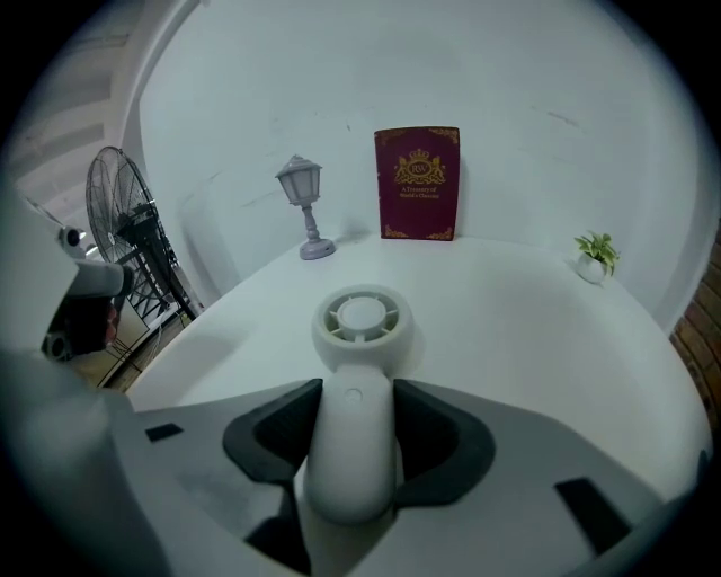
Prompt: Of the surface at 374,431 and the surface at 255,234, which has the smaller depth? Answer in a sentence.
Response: Out of the surface at 374,431 and the surface at 255,234, closest to the camera is the surface at 374,431.

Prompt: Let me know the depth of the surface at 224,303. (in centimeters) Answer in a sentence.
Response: Measured from the camera, the surface at 224,303 is 23.1 cm away.

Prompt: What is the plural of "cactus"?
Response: The plural of "cactus" is "cacti" or "cactuses".

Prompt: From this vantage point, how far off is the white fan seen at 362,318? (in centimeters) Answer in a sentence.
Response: The white fan seen at 362,318 appears at a camera distance of 11.4 cm.

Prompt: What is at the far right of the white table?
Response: A small potted plant

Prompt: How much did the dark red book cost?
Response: I can't tell the book's price from the photo.

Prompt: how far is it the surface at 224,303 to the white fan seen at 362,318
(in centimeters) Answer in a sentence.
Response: The surface at 224,303 and the white fan seen at 362,318 sit about 24.9 cm from each other.

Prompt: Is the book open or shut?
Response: The book is shut and standing upright.

